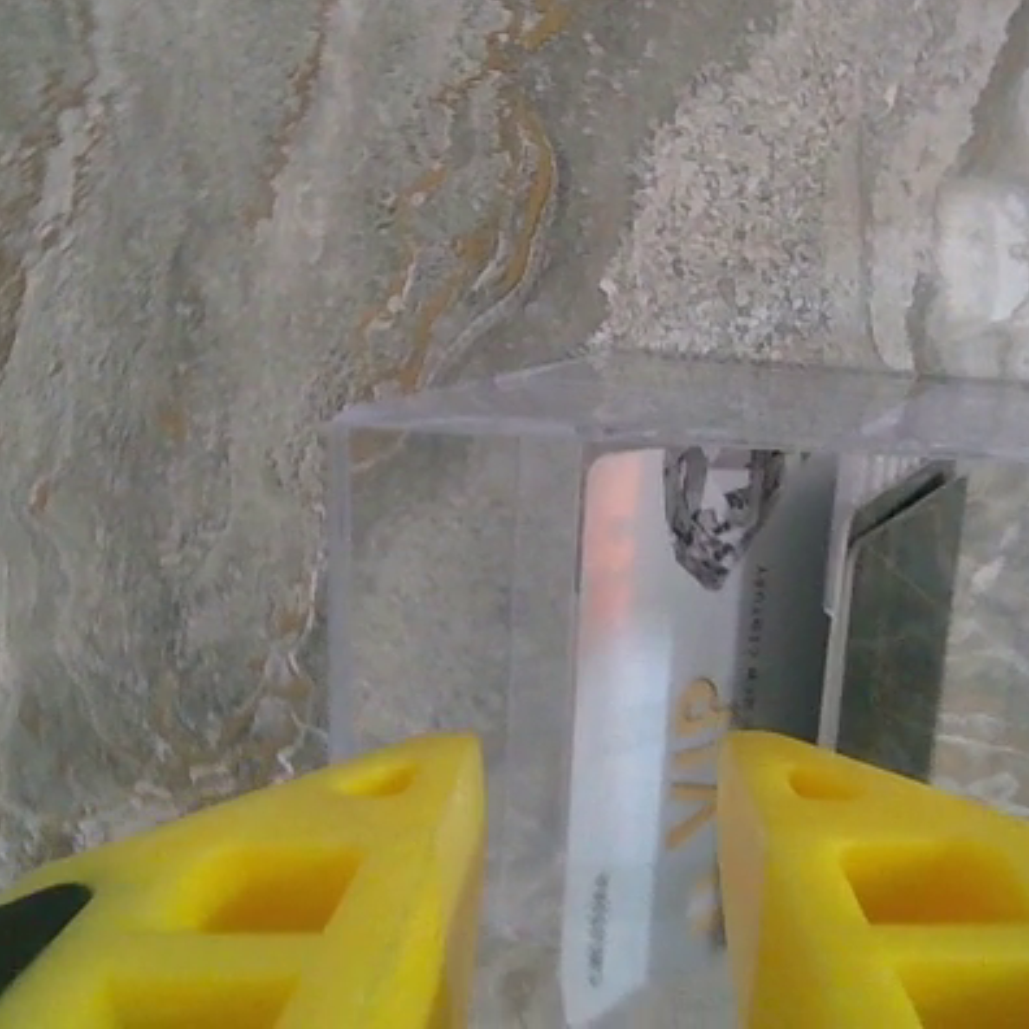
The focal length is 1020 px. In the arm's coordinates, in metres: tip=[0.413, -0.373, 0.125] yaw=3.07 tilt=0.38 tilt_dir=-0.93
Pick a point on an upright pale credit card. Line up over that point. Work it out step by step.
Upright pale credit card: pixel (650, 692)
Spot straight below the gripper: (699, 587)
Offset right in the picture ~ -0.006 m
Offset up in the picture ~ -0.014 m
Picture right, in the arm's axes = (cos(yaw), sin(yaw)) = (cos(3.07), sin(3.07)) = (-0.997, 0.072)
Picture up, in the arm's axes = (-sin(yaw), cos(yaw)) = (-0.072, -0.997)
Move = offset right * picture right + offset up * picture up = -0.006 * (-0.997, 0.072) + (-0.014) * (-0.072, -0.997) = (0.007, 0.014) m
Target = tip + move = (0.413, -0.373) + (0.007, 0.014) = (0.420, -0.359) m
Distance to move = sqrt(0.007**2 + 0.014**2) = 0.016 m
Lined up already (within 0.02 m)? 0.016 < 0.02, so yes
